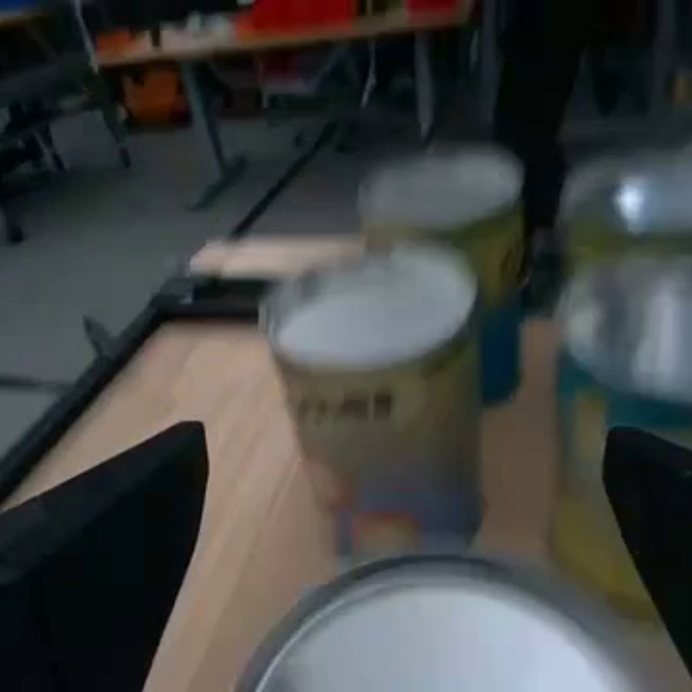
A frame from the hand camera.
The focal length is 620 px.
**Question:** If the end effector travels 5 cm straight along where it's pointed, does it stop short of the can at column 370, row 318? Answer in JSON.
**Answer:** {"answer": true}

**Question:** Find the gripper displacement, left-right and up-down in the camera view, that aligns it with the can at column 370, row 318. Use cm. Answer in JSON. Use signs: + is right and up.
**Answer:** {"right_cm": -0.9, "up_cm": 0.3}

